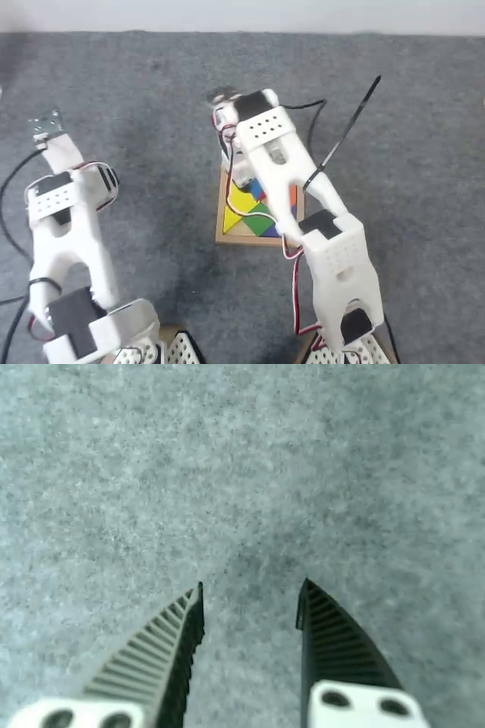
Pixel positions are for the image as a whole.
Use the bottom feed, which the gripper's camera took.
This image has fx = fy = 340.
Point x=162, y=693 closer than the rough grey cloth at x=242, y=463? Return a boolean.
True
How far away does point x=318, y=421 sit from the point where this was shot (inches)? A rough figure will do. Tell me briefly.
Its depth is about 6 inches.
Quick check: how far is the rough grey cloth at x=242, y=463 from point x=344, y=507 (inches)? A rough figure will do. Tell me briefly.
~2 inches
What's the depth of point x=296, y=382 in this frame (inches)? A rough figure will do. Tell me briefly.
Roughly 6 inches from the viewpoint.
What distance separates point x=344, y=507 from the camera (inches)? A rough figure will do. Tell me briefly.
It's roughly 6 inches from the lens.
